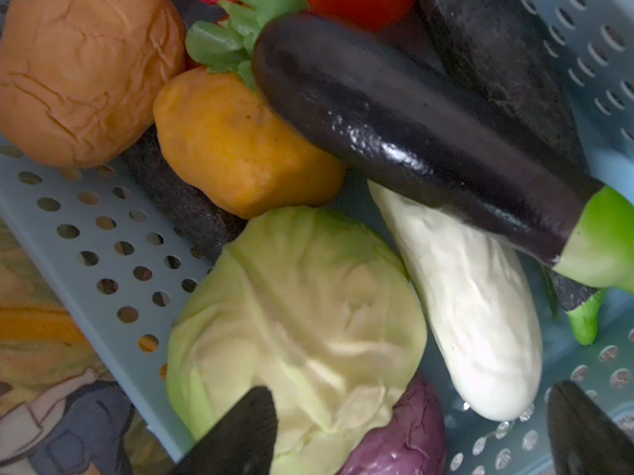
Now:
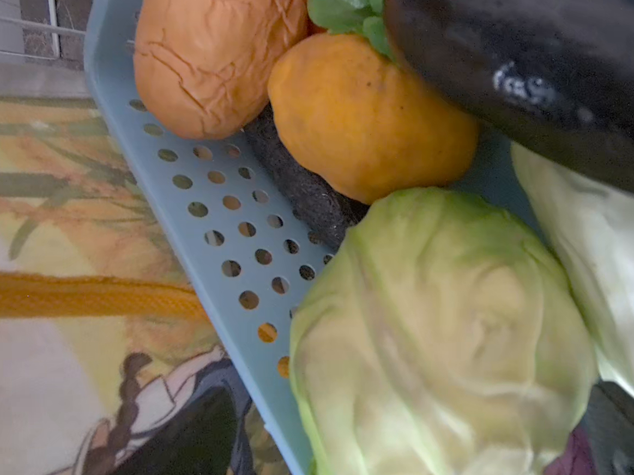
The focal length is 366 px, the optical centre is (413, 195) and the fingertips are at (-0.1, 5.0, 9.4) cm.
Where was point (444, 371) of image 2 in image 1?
[322, 342]
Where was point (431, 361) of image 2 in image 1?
[313, 337]
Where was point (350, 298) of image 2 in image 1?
[243, 300]
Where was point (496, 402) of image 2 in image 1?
[359, 358]
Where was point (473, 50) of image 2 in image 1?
[316, 104]
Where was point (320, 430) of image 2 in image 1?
[217, 414]
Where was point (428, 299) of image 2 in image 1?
[308, 293]
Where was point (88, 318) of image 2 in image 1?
out of view
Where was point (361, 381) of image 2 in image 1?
[257, 363]
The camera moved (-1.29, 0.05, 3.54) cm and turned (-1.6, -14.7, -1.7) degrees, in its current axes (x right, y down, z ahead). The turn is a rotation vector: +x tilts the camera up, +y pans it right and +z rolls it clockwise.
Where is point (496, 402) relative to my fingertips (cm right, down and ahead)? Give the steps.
Match in image 1: (359, 358)
Lens distortion: small
Without the rotation = (359, 358) rotated by (1.6, 14.7, 1.7) degrees = (449, 345)
Shift in y = 345 - 402 = -57 px
Pixels from centre = 345 - 195 = 150 px
Depth = (focal length × move down - pixels from centre × move ahead) / shift = (366 × 0.05 - 150 × 3.54) / (-57) = (18.3 - 531) / (-57) = -512.7 / (-57) = 9.0 cm
Right of the camera ≈ 2.0 cm
Down from the camera ≈ 4.8 cm
From the fingertips = (right, down, depth) - fingertips = (2.0, 4.8, 9.0) - (-0.1, 5.0, 9.4) = (2.1, -0.2, -0.4) cm
Between the fingers? maybe
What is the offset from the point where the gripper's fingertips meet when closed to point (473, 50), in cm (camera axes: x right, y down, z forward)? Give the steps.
Match in image 1: (316, 104)
Lens distortion: small
Without the rotation = (316, 104) rotated by (1.6, 14.7, 1.7) degrees = (415, 95)
Shift in x = 415 - 473 = -58 px
Pixels from centre = 415 - 413 = 2 px
Depth = (focal length × move right - pixels from centre × move ahead) / shift = (366 × (-1.29) - 2 × 3.54) / (-58) = (-472.14 - 7.08) / (-58) = -479.22 / (-58) = 8.3 cm
Right of the camera ≈ 1.4 cm
Down from the camera ≈ -3.1 cm
From the fingertips = (right, down, depth) - fingertips = (1.4, -3.1, 8.3) - (-0.1, 5.0, 9.4) = (1.5, -8.1, -1.1) cm
Between the fingers? no
